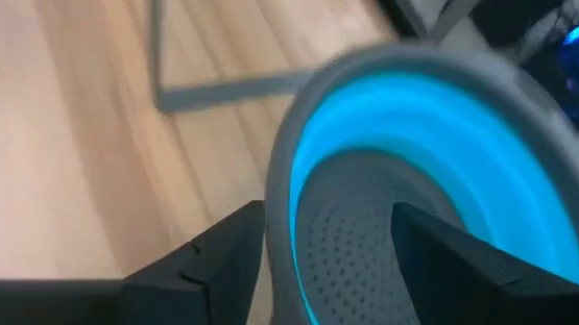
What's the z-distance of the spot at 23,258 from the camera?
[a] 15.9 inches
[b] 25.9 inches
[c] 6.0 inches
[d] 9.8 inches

[c] 6.0 inches

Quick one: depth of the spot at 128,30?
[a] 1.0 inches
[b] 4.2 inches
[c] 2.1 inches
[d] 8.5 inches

[d] 8.5 inches

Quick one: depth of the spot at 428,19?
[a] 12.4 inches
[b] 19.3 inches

[a] 12.4 inches

